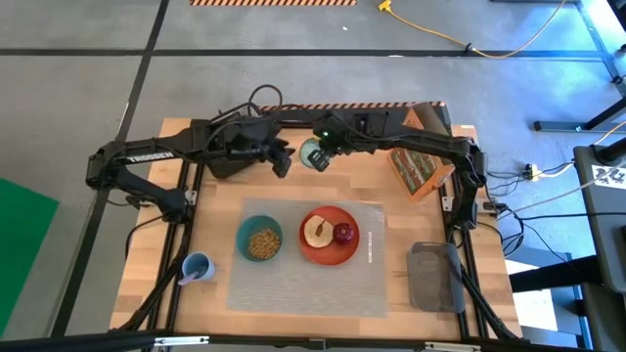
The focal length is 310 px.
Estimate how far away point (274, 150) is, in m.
0.764
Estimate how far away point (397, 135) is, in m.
0.663
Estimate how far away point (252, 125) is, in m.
0.655
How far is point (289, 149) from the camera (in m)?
0.813
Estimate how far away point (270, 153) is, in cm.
76.9
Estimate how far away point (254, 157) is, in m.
0.749
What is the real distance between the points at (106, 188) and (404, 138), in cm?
67.4
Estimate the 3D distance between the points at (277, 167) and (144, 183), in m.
0.366
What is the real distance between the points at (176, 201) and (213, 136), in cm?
32.9
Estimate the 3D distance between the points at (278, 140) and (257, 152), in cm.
10.2
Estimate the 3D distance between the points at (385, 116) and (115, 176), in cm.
60.3
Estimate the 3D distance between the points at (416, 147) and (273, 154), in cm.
33.5
